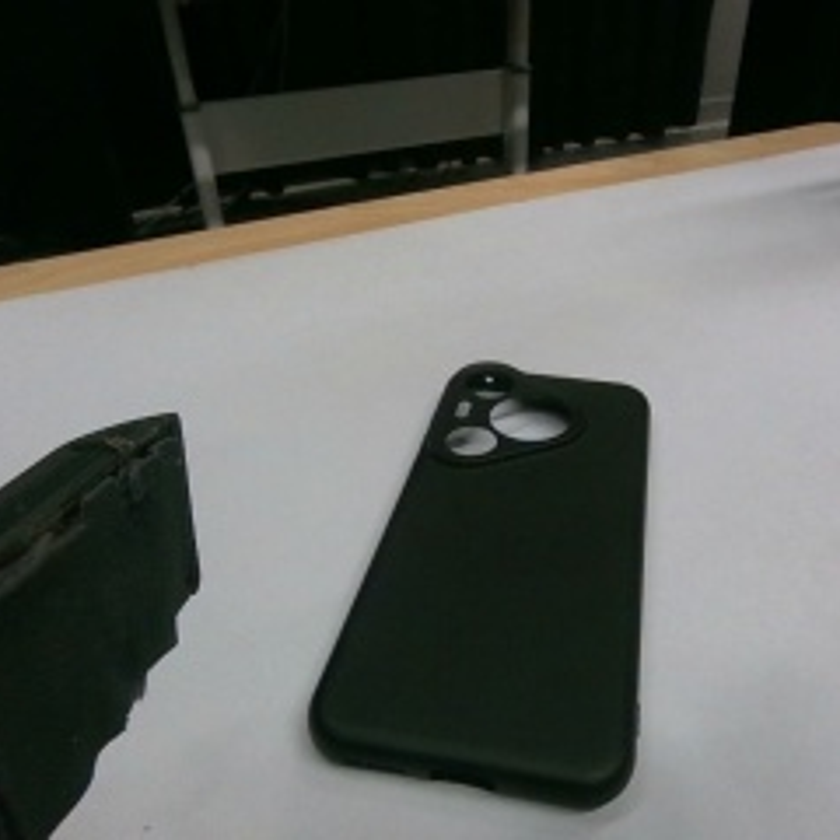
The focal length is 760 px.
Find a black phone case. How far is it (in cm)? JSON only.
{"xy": [474, 691], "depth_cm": 18.3}
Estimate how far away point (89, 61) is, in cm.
139.4
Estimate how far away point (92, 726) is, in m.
0.070
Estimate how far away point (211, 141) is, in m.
1.609
